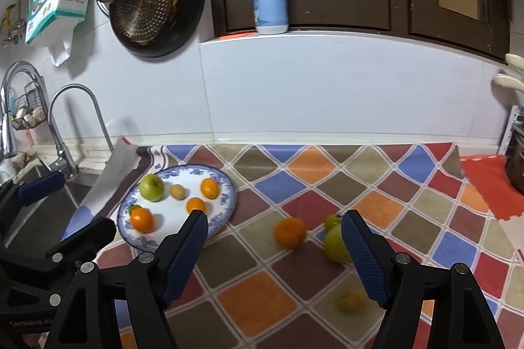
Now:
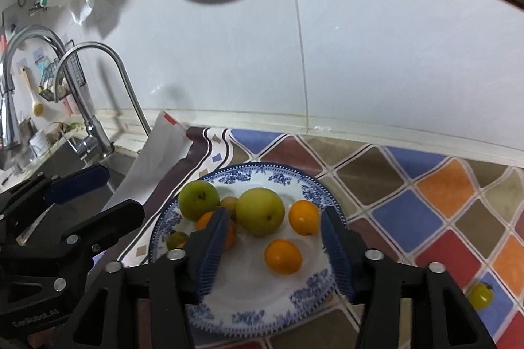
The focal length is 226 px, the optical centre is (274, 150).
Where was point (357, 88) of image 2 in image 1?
[240, 111]
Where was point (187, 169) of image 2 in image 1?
[138, 175]
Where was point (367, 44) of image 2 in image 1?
[242, 83]
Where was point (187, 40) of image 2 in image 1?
[137, 86]
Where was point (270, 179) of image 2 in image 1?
[191, 173]
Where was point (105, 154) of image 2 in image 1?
[72, 174]
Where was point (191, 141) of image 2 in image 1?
[140, 157]
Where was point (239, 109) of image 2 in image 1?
[171, 132]
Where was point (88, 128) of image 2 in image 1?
[59, 152]
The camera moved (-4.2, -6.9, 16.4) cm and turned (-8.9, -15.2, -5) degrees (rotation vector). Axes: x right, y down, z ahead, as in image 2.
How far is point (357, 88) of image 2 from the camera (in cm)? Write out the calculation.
In image 1: (240, 111)
Lens distortion: too large to triangulate
Estimated depth ≈ 24.4 cm
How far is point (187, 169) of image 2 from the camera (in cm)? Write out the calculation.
In image 1: (138, 175)
Lens distortion: too large to triangulate
Estimated depth ≈ 33.2 cm
